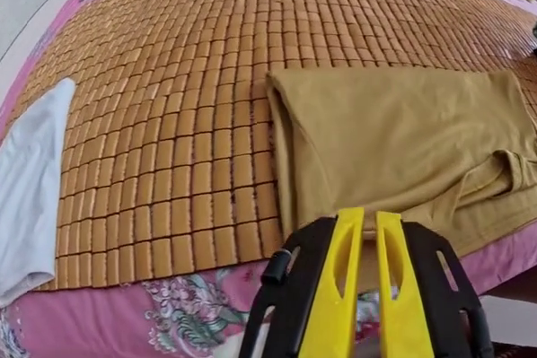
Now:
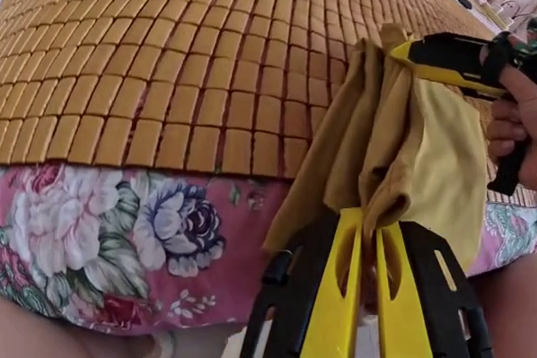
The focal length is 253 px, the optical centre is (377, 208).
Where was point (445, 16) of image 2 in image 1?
[488, 22]
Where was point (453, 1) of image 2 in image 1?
out of view
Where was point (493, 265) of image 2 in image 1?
out of view
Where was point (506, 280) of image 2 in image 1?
out of view
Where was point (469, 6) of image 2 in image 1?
out of view
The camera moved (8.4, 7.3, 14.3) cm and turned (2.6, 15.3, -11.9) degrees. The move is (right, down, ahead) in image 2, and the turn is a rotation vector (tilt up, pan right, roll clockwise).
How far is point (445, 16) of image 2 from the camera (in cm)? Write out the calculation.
Same point in image 1: (488, 22)
Lens distortion: too large to triangulate
Estimated depth ~ 63.5 cm
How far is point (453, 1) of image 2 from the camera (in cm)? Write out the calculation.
Same point in image 1: out of view, so can't triangulate
Estimated depth ~ 80.2 cm
